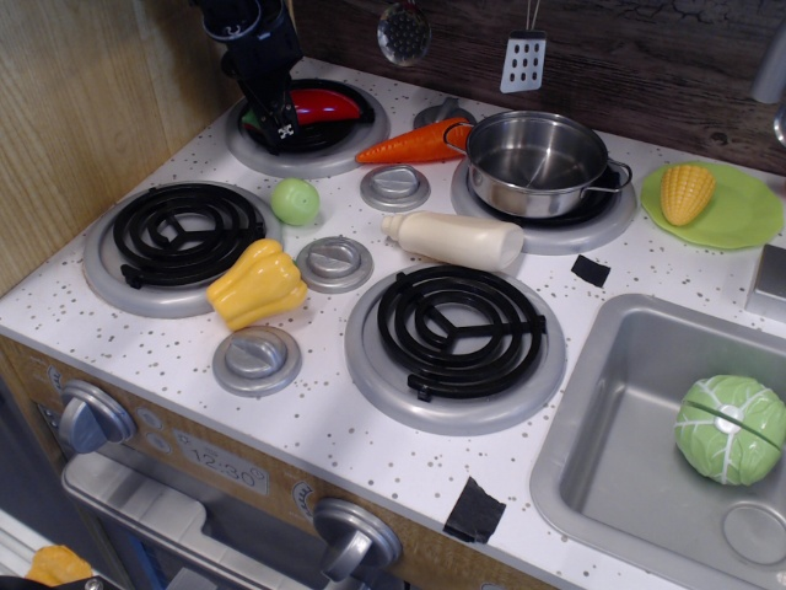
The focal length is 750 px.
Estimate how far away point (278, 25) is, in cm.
50.5
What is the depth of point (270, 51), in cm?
52.0
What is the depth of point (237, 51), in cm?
50.7
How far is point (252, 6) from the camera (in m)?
0.496
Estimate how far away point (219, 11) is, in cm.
48.2
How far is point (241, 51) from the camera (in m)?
0.508
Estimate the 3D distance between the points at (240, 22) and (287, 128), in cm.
8.0
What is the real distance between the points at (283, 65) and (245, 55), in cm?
3.2
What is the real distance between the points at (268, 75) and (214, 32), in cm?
5.1
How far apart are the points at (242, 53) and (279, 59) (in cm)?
3.0
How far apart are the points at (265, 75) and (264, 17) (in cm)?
4.5
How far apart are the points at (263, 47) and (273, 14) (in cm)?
2.5
